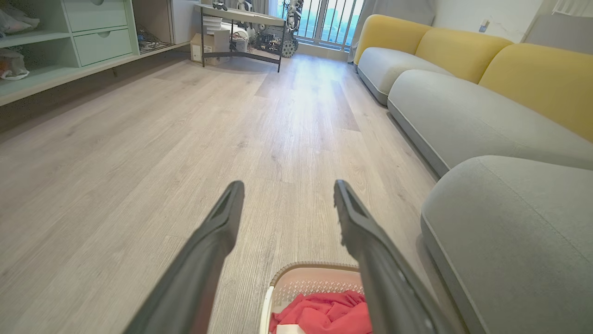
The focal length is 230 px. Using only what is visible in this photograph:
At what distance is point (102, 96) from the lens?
1267mm

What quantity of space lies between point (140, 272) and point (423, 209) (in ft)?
2.605

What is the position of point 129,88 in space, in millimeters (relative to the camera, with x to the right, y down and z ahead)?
(-1054, -455, 1426)

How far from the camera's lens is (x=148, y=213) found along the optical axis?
678 mm

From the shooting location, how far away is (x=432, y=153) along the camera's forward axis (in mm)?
1091

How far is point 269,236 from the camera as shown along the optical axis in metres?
0.677

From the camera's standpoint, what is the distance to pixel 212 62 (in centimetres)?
211.4

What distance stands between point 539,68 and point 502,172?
3.981 ft

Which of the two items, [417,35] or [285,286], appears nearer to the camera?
[285,286]

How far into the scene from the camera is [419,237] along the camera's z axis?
0.761 metres

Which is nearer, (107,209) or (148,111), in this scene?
(107,209)

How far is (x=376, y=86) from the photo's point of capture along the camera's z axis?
1.932 m

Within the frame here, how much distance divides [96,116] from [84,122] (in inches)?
2.77

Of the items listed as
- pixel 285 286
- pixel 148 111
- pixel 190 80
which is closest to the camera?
pixel 285 286

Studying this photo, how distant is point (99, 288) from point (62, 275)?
0.104 metres

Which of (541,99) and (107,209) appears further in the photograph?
(541,99)

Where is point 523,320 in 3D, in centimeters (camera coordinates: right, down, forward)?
(39.8, 28.0, 35.8)

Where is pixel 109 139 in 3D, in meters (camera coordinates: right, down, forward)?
(-0.795, -0.085, 0.952)

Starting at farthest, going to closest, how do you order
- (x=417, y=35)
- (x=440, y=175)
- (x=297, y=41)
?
1. (x=297, y=41)
2. (x=417, y=35)
3. (x=440, y=175)

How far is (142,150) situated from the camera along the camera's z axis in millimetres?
923

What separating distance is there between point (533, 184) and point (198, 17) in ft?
8.063

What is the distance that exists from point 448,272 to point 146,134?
1224mm

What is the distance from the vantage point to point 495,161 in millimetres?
552
